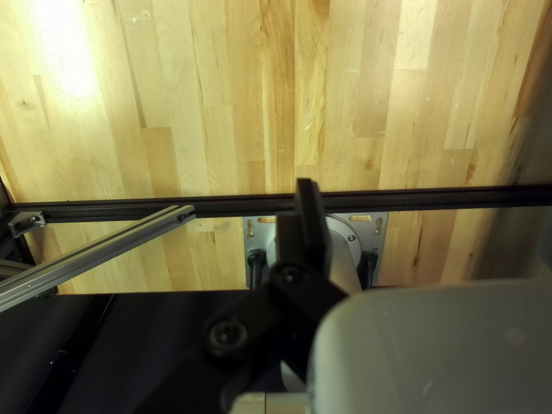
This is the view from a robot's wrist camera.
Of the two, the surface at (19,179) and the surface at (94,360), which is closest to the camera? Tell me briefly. The surface at (19,179), by the look of it.
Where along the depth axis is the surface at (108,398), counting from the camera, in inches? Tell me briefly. Maybe 26.9 inches.
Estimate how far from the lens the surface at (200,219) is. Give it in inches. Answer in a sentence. It's roughly 20.8 inches from the lens.
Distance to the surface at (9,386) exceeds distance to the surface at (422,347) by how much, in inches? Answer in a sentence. The gap is 23.6 inches.
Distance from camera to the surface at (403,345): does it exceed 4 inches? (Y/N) N
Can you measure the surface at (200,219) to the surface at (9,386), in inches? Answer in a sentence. I get 18.4 inches.
